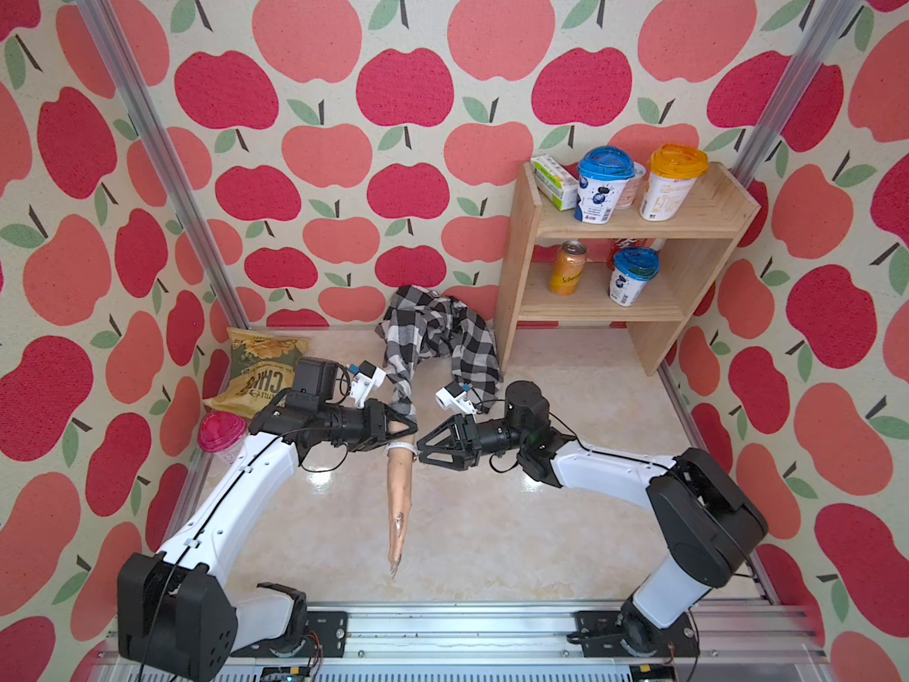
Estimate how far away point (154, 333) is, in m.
0.891
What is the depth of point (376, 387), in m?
0.746
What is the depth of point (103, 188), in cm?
73.2
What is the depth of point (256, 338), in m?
1.105
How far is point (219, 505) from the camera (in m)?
0.468
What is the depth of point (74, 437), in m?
0.674
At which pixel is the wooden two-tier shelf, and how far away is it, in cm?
(624, 268), 91.8 cm
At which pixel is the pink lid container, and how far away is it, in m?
(217, 430), 0.907 m
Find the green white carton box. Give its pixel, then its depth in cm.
(556, 183), 83.4 cm
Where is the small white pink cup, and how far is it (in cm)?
(626, 197), 83.4 cm
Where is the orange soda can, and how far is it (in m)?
(567, 270), 0.942 m
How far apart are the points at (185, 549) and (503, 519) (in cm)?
63.0
